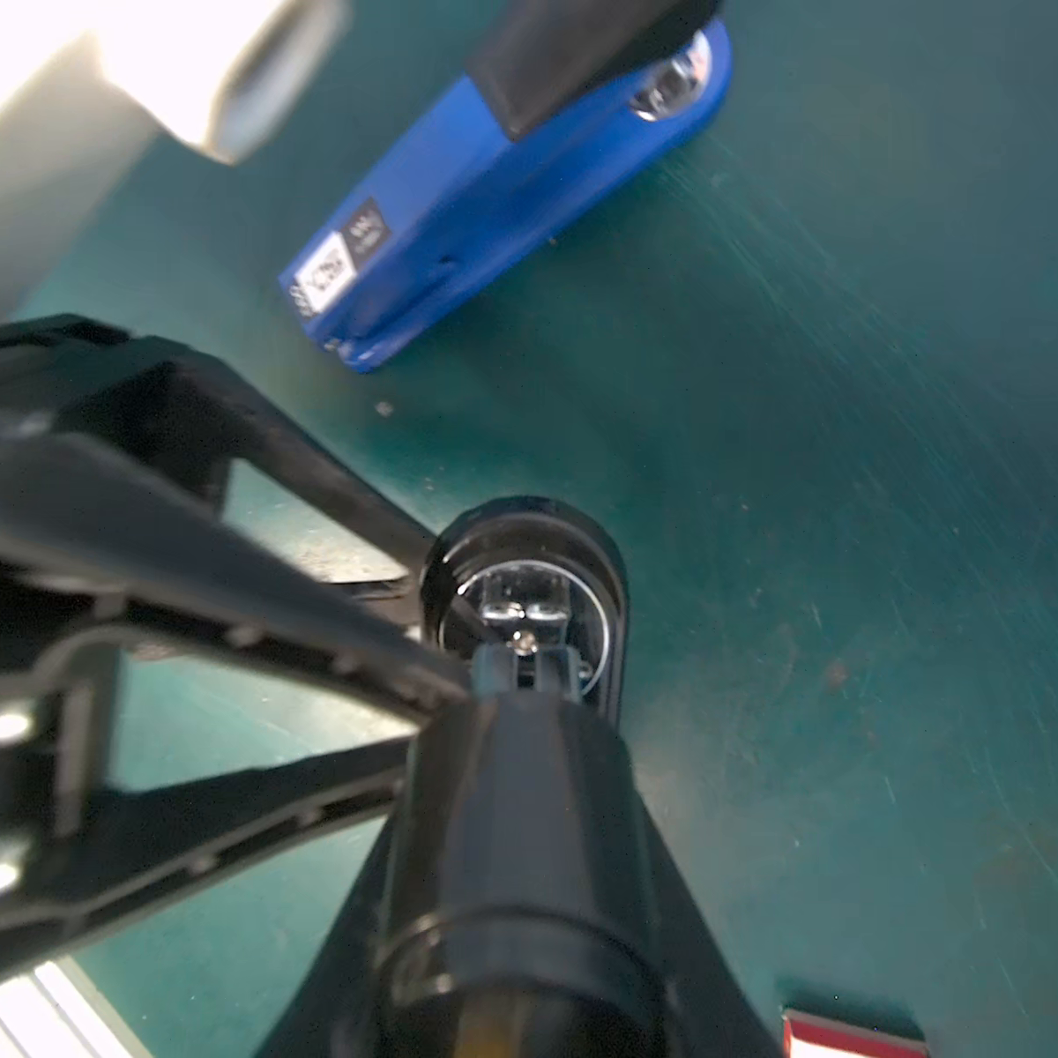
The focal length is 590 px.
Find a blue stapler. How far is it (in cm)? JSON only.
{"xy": [590, 82], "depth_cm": 14.6}
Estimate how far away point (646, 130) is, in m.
0.181
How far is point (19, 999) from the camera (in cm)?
26.0
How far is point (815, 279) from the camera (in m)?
0.179
